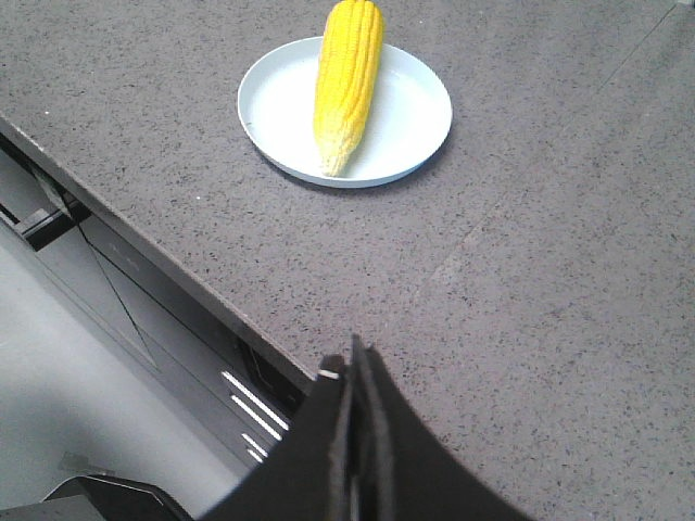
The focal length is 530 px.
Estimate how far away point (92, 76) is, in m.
0.485
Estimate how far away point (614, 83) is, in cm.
53.5
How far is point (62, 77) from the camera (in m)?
0.482
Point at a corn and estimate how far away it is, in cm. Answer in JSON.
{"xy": [353, 35], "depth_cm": 45.4}
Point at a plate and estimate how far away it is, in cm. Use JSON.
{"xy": [408, 124], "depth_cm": 47.5}
